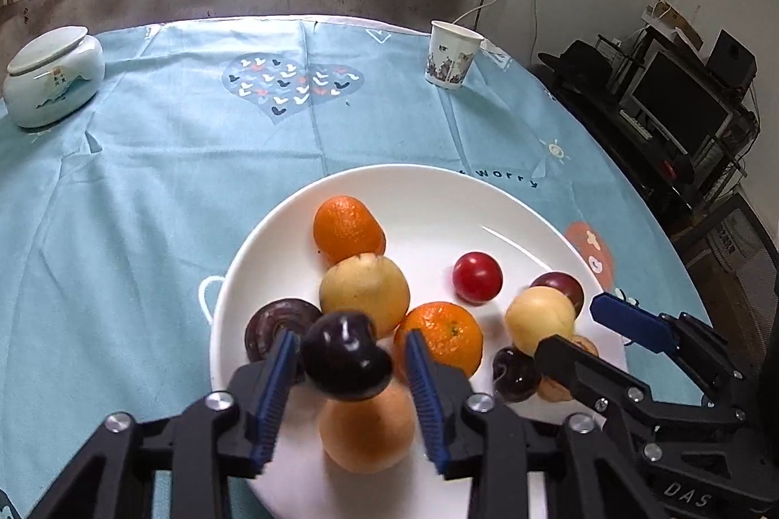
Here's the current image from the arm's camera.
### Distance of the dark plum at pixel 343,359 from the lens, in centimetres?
Approximately 10.9cm.

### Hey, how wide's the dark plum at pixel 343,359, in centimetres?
I'd put it at 2.7cm.

